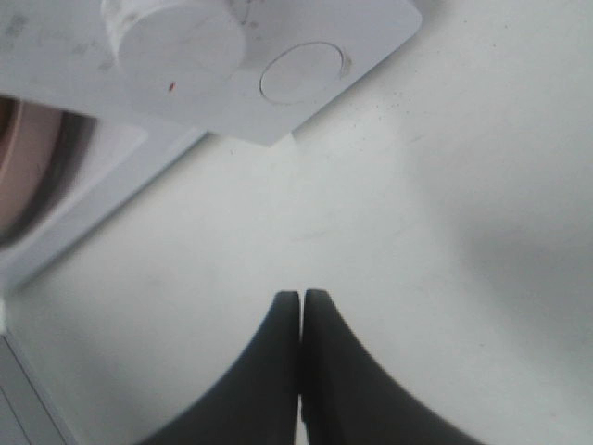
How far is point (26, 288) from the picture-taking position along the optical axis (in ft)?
1.300

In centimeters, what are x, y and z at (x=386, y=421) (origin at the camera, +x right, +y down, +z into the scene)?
(1.3, 3.0, 6.6)

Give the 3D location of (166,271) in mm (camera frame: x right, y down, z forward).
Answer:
(-82, 42, 293)

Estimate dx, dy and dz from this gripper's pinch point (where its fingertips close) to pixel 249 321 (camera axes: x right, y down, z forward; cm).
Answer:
(-2.5, 3.1, 12.7)

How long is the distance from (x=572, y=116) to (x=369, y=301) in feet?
0.354

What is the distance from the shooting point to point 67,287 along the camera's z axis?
359mm

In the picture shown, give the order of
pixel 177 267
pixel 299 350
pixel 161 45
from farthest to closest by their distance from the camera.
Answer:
1. pixel 177 267
2. pixel 161 45
3. pixel 299 350

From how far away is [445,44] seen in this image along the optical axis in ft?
0.649

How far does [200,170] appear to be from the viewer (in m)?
0.283

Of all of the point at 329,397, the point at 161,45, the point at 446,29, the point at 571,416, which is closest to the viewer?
the point at 329,397

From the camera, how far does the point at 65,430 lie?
0.338m

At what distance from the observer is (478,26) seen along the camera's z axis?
0.622 ft

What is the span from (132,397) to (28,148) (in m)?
0.165

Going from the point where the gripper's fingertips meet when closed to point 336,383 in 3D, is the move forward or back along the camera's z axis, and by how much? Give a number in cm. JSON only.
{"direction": "back", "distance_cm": 4.4}

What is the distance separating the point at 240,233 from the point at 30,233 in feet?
0.482

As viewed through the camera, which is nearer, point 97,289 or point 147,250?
point 147,250

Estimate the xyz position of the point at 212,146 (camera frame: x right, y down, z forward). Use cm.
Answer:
(-5.1, -3.6, 27.8)

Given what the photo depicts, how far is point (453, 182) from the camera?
0.625 feet

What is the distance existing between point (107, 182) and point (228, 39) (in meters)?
0.167

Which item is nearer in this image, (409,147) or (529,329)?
(529,329)

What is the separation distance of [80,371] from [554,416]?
304mm

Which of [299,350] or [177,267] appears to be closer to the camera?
[299,350]

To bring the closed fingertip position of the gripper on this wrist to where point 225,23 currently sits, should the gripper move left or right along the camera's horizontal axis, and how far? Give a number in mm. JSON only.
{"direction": "left", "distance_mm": 20}

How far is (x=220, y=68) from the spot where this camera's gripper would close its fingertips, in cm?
7.9

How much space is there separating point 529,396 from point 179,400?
190 mm

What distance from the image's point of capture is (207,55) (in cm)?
13.4

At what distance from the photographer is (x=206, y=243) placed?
0.898ft
